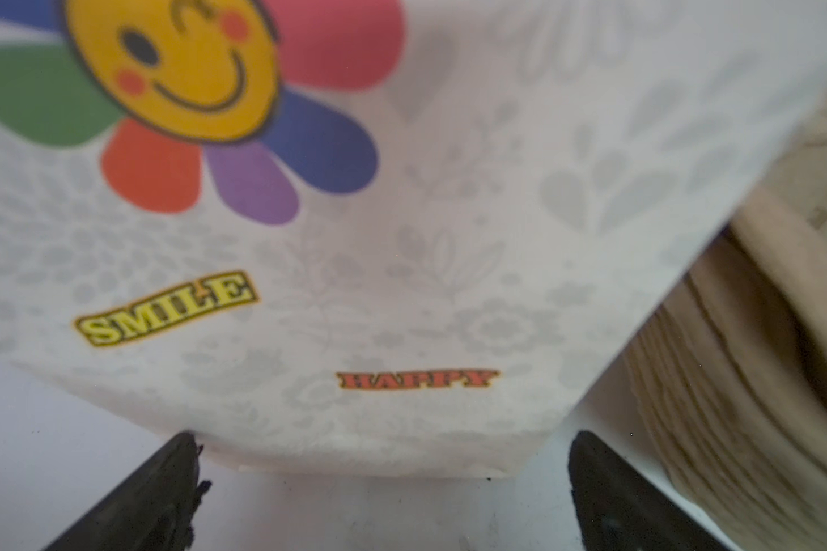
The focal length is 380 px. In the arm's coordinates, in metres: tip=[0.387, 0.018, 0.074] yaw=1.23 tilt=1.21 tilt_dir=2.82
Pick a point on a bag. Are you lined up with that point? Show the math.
Bag: at (309, 176)
Spot straight below the gripper: (392, 507)
Error right in the image ≈ -0.004 m
Error up in the image ≈ 0.009 m
Image right, in the arm's axes = (cos(yaw), sin(yaw)) = (cos(1.23), sin(1.23)) = (0.334, 0.942)
Image up, in the arm's axes = (-sin(yaw), cos(yaw)) = (-0.942, 0.334)
Move = error right × image right + error up × image up = -0.004 × (0.334, 0.942) + 0.009 × (-0.942, 0.334) = (-0.010, -0.001) m
Goal = tip + move = (0.387, 0.018) + (-0.010, -0.001) = (0.377, 0.017) m
Distance to move = √((-0.010)² + (-0.001)²) = 0.010 m
Lined up (within 0.02 m)? 0.010 < 0.02, so yes
